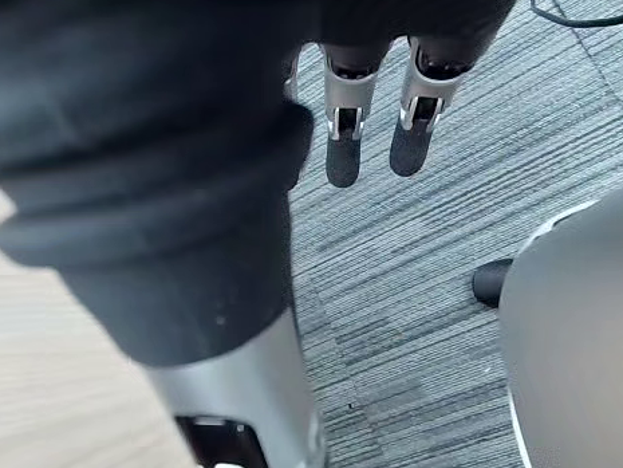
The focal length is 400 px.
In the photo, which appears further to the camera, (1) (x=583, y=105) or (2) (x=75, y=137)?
(1) (x=583, y=105)

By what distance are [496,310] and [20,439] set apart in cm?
54.7

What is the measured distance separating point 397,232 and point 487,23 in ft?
1.77

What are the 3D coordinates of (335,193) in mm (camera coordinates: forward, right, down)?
(662, 37, -63)

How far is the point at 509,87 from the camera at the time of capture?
23.88 inches

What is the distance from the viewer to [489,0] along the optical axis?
85mm

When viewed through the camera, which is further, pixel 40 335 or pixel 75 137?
pixel 40 335

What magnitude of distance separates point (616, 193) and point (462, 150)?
50.7 cm

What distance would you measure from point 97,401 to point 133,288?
32.4 cm

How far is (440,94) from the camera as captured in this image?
0.15 m

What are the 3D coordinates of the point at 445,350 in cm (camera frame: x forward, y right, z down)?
(57.4, 18.9, 16.6)

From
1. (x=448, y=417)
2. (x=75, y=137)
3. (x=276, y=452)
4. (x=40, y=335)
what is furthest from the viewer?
(x=448, y=417)

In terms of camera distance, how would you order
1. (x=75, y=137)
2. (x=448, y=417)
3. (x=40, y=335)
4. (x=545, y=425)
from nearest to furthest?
(x=75, y=137), (x=545, y=425), (x=40, y=335), (x=448, y=417)

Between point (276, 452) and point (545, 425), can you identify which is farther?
point (545, 425)

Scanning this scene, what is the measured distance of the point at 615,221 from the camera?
123 mm

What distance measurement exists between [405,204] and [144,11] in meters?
0.60

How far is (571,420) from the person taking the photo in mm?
117

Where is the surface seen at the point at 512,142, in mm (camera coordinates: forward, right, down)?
(594, 278, -125)

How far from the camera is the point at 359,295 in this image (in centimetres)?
62.5

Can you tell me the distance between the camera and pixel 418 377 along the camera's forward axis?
57.9 centimetres

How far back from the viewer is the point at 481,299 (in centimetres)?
56.5

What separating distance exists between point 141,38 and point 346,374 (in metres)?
0.62

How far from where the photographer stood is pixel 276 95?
0.06 m
